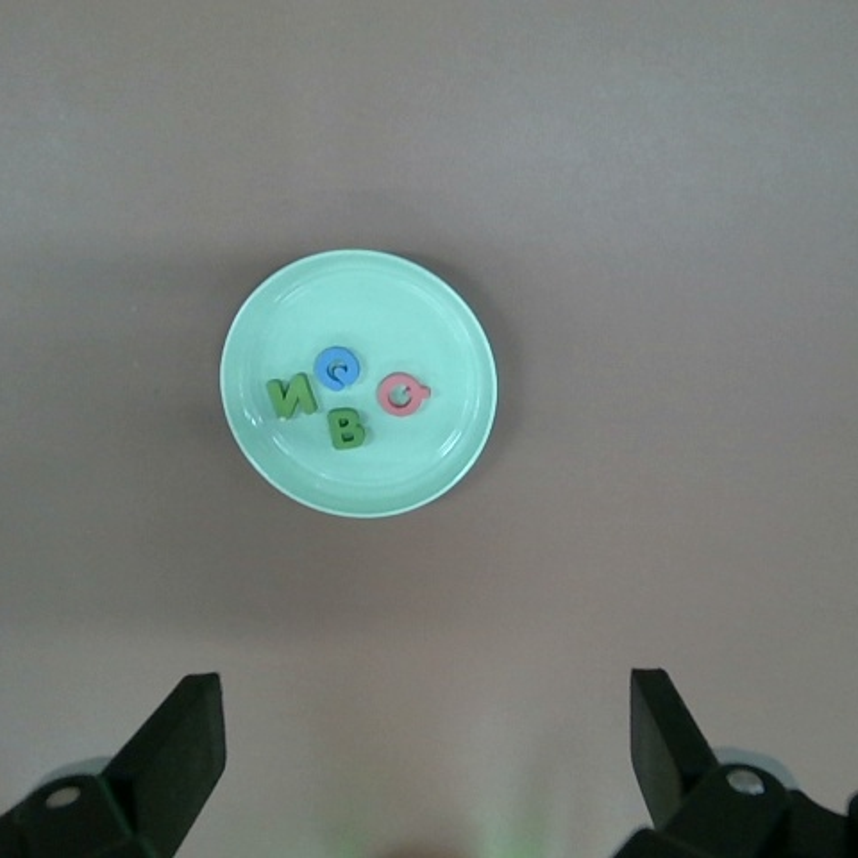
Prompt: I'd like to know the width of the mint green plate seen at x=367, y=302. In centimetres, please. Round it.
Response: About 20 centimetres.

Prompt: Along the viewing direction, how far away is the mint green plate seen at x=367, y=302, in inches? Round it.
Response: About 20 inches.

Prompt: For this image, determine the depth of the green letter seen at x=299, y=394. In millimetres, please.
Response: About 515 millimetres.

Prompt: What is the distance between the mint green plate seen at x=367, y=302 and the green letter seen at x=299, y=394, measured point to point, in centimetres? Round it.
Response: About 9 centimetres.

